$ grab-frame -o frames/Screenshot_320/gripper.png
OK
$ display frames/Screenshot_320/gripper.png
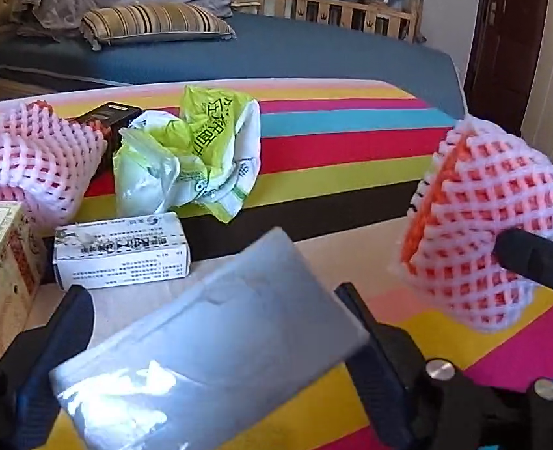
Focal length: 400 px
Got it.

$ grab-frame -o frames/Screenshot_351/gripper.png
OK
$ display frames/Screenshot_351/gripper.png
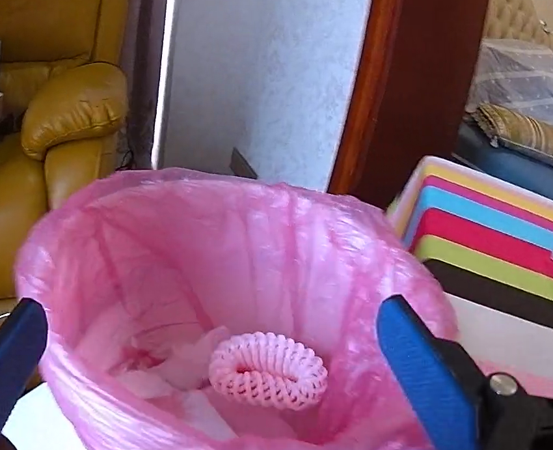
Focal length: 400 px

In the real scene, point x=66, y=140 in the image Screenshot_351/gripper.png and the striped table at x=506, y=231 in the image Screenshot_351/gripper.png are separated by 74.5 centimeters, point to point.
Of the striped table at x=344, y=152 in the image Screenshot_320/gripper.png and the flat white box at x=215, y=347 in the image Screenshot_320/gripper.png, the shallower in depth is the flat white box.
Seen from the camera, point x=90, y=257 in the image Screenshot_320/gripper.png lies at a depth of 18.4 centimeters.
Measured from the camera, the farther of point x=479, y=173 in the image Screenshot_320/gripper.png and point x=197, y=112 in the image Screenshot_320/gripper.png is point x=197, y=112 in the image Screenshot_320/gripper.png.
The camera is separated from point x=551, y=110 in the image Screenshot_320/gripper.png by 238.2 centimeters.
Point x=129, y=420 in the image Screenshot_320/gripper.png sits 7.2 centimeters from the camera.
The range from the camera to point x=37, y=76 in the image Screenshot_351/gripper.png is 97.6 centimeters.
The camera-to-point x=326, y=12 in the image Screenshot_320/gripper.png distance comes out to 296.0 centimeters.
